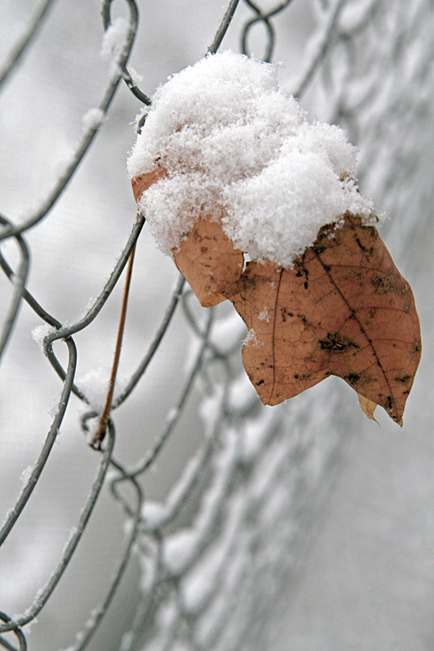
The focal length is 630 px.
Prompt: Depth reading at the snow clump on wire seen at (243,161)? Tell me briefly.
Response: Roughly 17.5 centimeters.

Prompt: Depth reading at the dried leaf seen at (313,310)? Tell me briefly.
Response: I'd estimate 17.8 centimeters.

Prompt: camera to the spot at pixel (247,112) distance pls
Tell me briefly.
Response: Roughly 18.0 centimeters.

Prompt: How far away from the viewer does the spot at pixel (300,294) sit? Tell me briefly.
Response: Estimated at 17.7 centimeters.

